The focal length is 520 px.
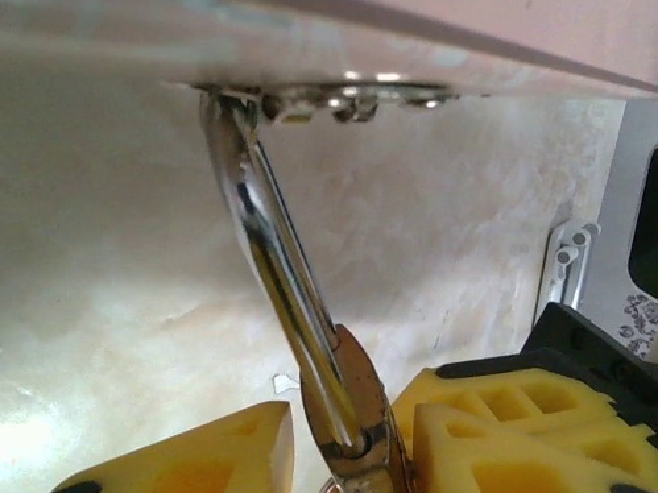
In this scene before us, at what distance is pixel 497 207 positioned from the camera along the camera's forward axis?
0.943 ft

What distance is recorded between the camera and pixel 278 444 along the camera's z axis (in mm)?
79

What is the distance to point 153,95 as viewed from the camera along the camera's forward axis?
114 millimetres

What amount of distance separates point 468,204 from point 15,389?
0.207 meters

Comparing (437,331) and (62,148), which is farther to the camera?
(437,331)

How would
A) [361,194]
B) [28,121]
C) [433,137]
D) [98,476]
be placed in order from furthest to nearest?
1. [433,137]
2. [361,194]
3. [28,121]
4. [98,476]

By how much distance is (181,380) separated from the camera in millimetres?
139

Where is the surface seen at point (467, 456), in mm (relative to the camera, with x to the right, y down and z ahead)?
(19, 29, 71)

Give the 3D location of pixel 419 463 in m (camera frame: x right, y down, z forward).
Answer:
(0.015, 0.036, 0.085)

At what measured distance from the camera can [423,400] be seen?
0.117 meters

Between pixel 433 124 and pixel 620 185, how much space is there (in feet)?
1.483

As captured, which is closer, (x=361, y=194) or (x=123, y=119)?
(x=123, y=119)

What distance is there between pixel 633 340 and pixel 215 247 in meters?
0.558

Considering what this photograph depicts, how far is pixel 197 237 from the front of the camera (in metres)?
0.132

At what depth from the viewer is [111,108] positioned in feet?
0.353

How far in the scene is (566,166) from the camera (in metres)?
0.379

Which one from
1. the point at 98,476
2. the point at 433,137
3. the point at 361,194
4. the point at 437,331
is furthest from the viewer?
the point at 437,331

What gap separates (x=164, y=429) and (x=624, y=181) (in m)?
0.577

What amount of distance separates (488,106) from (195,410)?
19.2 centimetres

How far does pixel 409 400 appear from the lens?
117 millimetres

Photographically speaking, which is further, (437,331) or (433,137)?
(437,331)

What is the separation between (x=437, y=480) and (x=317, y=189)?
0.352 ft

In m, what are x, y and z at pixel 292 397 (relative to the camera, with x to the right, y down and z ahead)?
(-0.012, 0.052, 0.179)
